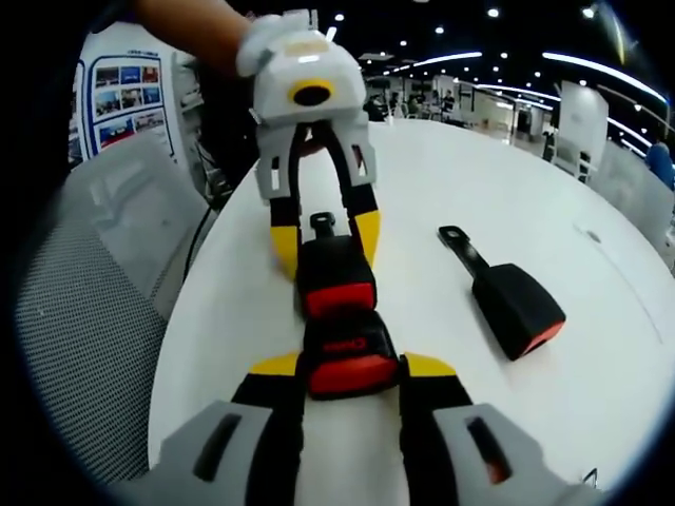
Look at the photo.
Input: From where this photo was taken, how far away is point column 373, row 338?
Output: About 11.2 centimetres.
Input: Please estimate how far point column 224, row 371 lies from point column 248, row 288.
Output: About 7.8 centimetres.
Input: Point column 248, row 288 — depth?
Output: About 17.9 centimetres.
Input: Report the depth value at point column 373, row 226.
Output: About 17.5 centimetres.
